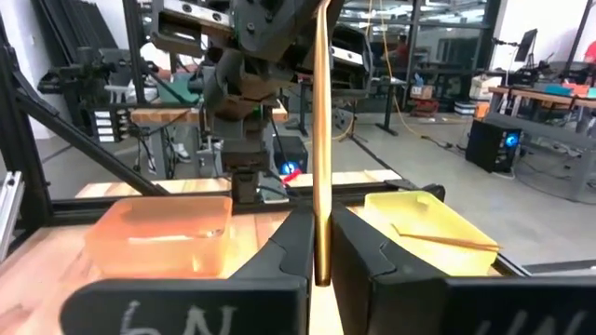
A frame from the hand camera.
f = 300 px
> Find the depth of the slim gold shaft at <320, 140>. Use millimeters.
It's 108 millimeters away.
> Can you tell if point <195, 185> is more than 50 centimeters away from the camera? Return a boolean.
true
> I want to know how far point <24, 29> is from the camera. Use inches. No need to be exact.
Roughly 128 inches.
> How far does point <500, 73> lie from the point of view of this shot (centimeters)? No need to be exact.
The camera is 363 centimeters from point <500, 73>.
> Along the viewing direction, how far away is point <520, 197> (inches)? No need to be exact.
103 inches from the camera.
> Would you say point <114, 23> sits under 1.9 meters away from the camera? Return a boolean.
false
